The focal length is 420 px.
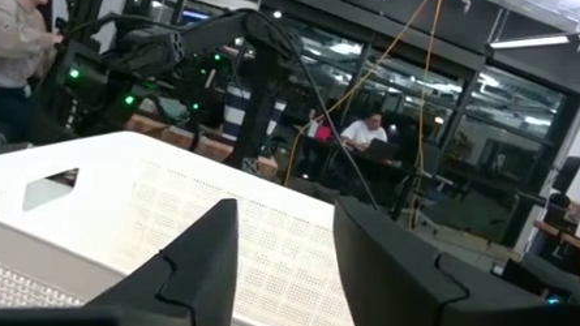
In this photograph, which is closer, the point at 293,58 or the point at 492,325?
the point at 492,325

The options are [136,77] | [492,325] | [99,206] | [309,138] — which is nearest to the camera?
[492,325]

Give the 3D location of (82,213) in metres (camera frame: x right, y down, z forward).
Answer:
(-0.198, 0.048, 0.395)

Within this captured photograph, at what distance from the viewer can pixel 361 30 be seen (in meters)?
4.197

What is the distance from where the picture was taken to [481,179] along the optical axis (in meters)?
4.455

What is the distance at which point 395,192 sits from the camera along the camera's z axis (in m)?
4.113

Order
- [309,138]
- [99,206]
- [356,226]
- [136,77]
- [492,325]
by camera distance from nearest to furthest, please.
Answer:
[492,325] < [356,226] < [99,206] < [136,77] < [309,138]

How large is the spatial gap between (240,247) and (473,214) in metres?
4.455

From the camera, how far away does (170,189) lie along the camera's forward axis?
0.477 m

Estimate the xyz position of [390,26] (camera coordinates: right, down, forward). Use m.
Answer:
(0.967, -1.326, 4.205)

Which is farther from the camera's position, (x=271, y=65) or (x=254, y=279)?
(x=271, y=65)

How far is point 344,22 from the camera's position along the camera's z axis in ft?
13.687

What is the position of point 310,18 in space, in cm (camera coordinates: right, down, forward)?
(19.6, -140.0, 414.6)

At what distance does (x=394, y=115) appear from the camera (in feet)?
14.245

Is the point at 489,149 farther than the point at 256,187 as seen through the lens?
Yes

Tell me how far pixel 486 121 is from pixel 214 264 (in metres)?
4.777

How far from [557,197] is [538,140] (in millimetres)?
1079

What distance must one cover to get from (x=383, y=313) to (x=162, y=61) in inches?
22.30

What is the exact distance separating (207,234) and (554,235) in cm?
367.9

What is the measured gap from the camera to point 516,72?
4357 millimetres

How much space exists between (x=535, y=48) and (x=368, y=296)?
195.42 inches

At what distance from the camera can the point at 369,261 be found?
0.282ft

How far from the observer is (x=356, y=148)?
13.037ft
